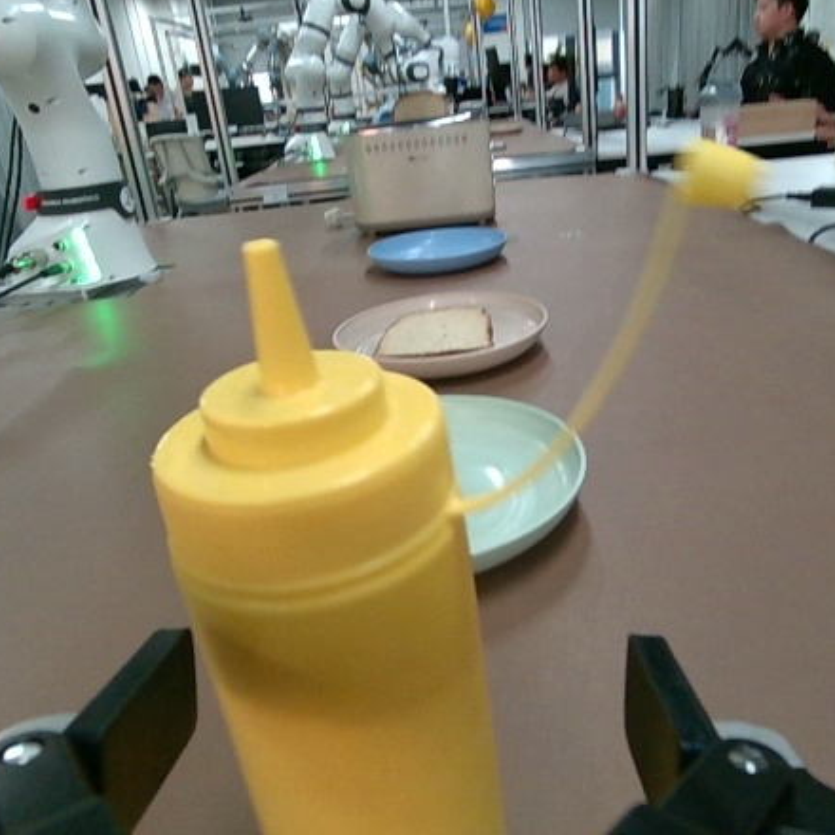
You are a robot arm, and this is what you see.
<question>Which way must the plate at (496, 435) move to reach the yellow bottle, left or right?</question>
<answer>Left</answer>
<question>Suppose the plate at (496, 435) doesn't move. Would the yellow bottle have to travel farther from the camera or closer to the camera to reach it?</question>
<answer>Farther</answer>
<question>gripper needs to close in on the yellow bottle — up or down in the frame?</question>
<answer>Up</answer>
